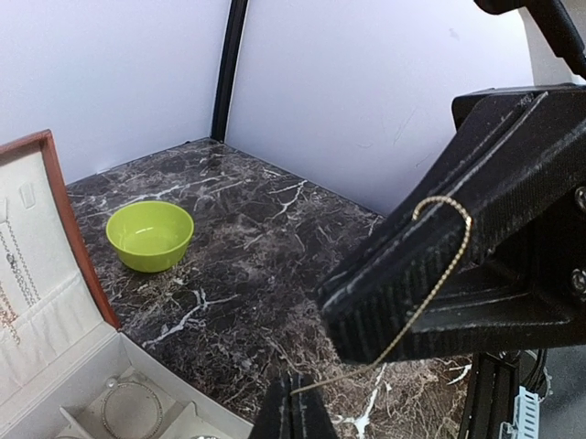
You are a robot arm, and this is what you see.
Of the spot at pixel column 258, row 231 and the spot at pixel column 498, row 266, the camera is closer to the spot at pixel column 498, row 266.
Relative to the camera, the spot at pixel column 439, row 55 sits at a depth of 495 millimetres.
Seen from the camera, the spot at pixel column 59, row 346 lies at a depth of 193 millimetres.
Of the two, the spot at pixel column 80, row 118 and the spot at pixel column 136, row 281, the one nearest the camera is the spot at pixel column 136, row 281.
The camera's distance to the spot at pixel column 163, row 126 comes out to 679 millimetres.
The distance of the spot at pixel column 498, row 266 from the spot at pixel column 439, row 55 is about 578 millimetres.
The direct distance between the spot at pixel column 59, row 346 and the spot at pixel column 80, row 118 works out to 456 millimetres.
